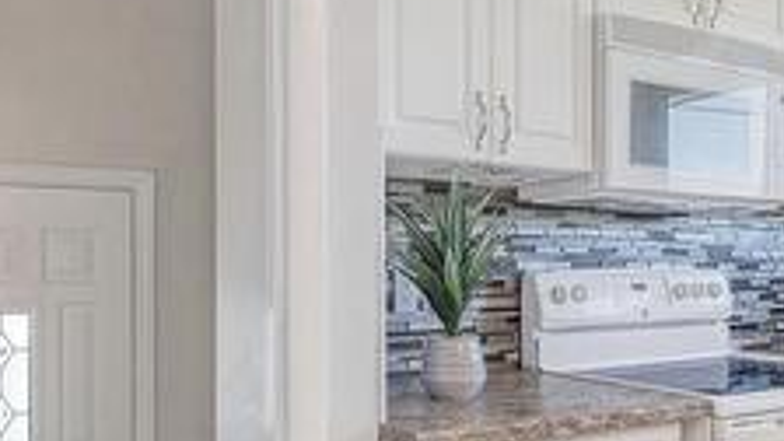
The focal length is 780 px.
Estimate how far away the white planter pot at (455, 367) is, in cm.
169.9
